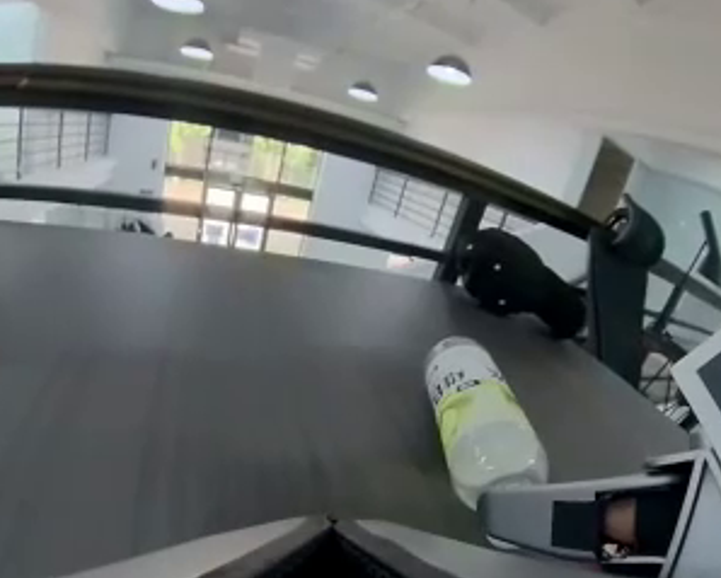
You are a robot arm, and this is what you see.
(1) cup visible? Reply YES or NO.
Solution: NO
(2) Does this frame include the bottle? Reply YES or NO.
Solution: YES
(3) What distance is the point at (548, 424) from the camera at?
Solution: 36.1 centimetres
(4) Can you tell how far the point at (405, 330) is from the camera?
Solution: 49.5 centimetres
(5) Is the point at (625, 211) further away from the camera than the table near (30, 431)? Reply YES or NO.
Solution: YES
